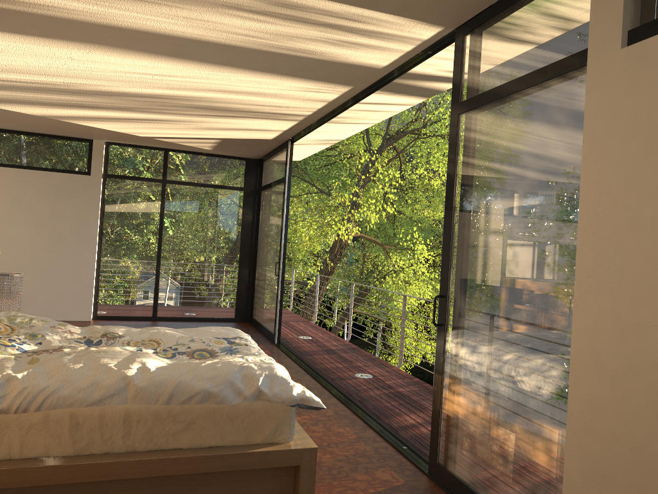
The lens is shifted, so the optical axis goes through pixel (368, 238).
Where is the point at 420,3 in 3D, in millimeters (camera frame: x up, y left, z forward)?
(1132, -251, 2740)

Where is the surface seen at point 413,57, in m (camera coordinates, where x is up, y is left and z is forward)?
(1.17, -0.29, 3.67)

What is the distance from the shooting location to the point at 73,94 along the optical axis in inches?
155

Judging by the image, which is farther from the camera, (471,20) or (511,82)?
(471,20)

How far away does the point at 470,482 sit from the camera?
2.74 m

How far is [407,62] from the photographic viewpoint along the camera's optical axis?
3.77 metres

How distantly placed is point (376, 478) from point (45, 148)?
268 inches

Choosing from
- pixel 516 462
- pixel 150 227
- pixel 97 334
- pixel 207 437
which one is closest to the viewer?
pixel 516 462

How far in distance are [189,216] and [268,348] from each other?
110 inches

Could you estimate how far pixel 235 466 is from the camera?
256cm

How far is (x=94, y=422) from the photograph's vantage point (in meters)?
2.43

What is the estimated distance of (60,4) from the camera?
7.93 ft

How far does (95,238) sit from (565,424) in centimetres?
722

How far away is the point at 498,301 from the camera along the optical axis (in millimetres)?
2624

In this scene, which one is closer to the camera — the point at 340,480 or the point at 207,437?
the point at 207,437

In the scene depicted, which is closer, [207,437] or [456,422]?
[207,437]

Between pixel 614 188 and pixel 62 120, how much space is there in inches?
178

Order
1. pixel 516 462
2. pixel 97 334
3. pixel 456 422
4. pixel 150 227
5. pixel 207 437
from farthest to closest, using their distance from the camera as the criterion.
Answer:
pixel 150 227 → pixel 97 334 → pixel 456 422 → pixel 207 437 → pixel 516 462

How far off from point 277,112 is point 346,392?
2.55 meters

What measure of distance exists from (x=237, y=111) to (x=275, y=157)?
8.71 feet

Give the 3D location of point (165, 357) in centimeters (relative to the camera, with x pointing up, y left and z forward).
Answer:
(-63, 107, 300)

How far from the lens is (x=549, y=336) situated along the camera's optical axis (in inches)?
89.7

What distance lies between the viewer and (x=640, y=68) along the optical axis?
1.90 metres
